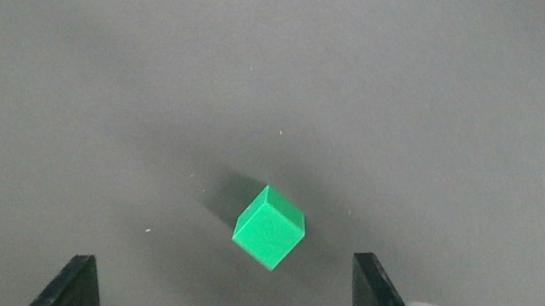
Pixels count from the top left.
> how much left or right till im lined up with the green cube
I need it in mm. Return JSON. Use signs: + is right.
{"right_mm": 21}
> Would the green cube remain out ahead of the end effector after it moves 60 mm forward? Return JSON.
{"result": true}
